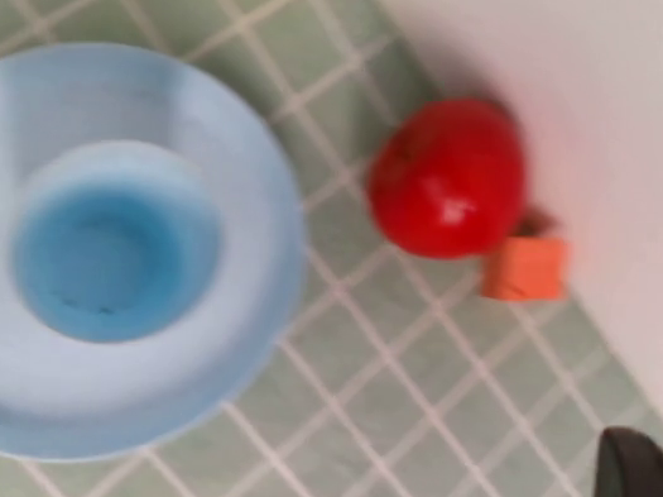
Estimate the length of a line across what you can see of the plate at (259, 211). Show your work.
True span ~ 19.4 cm
Edge pixels: (153, 52), (153, 441)
Span in pixels = 441 - 52 = 389 px
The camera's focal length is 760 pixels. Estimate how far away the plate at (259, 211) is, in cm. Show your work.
Depth = focal length * true span / span in pixels = 760 * 19.4 / 389 = 37.9 cm
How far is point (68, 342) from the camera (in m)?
0.367
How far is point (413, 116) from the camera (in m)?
0.412
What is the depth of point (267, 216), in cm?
40.4
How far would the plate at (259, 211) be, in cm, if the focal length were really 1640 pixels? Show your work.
Depth = focal length * true span / span in pixels = 1640 * 19.4 / 389 = 81.8 cm
